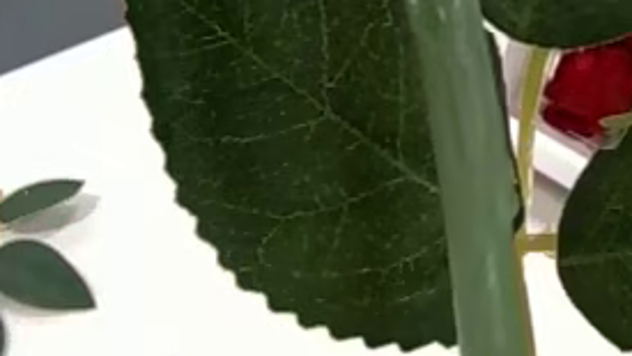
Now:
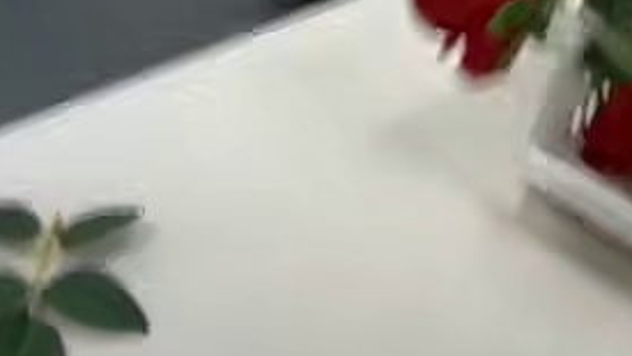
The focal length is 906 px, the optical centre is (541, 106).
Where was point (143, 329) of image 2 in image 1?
[89, 304]
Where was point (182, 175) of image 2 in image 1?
[129, 144]
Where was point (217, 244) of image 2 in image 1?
[165, 215]
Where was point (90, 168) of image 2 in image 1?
[32, 139]
